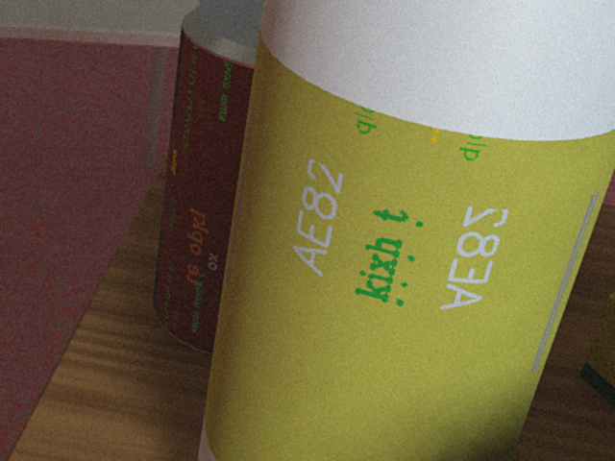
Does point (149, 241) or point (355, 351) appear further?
point (149, 241)

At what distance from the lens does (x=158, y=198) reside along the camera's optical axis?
0.468 m

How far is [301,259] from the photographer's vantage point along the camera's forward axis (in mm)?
220

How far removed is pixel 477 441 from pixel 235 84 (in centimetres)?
13.7

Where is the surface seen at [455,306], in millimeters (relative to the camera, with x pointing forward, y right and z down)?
(215, 32, 17)

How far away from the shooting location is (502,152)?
7.74 inches

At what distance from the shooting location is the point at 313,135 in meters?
0.207

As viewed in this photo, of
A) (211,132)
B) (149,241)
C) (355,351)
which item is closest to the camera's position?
(355,351)

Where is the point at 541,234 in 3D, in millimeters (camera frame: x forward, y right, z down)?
(212, 50, 1)

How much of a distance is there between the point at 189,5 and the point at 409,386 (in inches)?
66.55

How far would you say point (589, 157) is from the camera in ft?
0.680

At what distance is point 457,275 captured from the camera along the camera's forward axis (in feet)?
0.692

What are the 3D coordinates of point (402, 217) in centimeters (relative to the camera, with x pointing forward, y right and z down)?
(20.5, 1.9, -0.3)

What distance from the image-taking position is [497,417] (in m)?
0.241

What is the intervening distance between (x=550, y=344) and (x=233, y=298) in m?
0.079

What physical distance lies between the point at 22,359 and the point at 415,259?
4.901ft

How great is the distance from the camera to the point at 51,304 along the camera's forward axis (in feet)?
5.730

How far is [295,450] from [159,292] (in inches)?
5.73

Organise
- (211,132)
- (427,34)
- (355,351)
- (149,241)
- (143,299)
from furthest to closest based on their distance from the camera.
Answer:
(149,241)
(143,299)
(211,132)
(355,351)
(427,34)

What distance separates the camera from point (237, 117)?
1.047 ft

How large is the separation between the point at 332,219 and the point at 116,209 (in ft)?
6.220

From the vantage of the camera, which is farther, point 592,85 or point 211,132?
point 211,132

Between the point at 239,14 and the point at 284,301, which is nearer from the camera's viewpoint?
the point at 284,301
